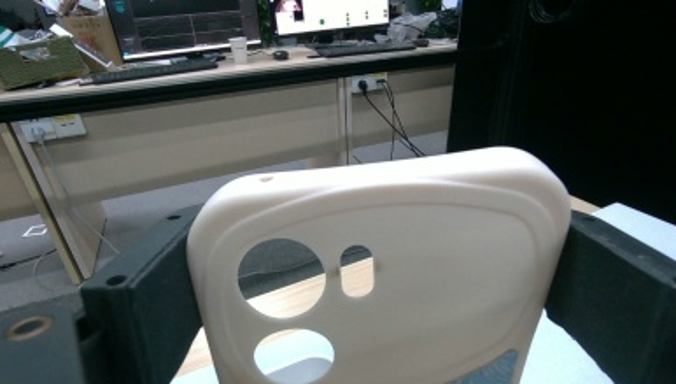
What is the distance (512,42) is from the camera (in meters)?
1.284

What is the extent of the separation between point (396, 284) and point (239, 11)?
1892 mm

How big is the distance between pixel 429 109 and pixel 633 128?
0.911m

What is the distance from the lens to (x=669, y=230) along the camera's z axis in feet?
1.713

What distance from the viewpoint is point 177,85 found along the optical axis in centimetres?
95.3

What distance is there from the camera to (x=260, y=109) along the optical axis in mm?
1563

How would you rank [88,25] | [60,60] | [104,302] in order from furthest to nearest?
[88,25] → [60,60] → [104,302]

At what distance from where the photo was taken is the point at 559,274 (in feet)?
0.285

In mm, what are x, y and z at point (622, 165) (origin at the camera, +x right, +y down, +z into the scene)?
(848, -78, 1112)

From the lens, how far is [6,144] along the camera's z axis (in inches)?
49.66

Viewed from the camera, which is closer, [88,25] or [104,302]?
[104,302]

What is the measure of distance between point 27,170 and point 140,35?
0.701 metres

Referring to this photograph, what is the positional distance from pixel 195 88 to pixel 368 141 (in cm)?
97.7

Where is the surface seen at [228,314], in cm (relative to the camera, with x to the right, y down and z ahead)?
(-2.4, 2.7, 8.2)

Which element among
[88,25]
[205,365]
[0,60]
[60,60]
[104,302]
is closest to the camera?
[104,302]

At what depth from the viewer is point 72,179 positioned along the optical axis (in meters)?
1.412

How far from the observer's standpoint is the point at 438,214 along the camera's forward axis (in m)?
0.077

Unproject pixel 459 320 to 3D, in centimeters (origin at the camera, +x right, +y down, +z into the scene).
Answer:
(2.8, 3.0, 8.7)

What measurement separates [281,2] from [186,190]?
3.969ft

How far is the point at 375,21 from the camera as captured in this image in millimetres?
1936

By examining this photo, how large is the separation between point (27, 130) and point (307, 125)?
99.0 cm

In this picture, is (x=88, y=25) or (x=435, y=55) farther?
(x=88, y=25)

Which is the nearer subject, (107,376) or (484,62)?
(107,376)
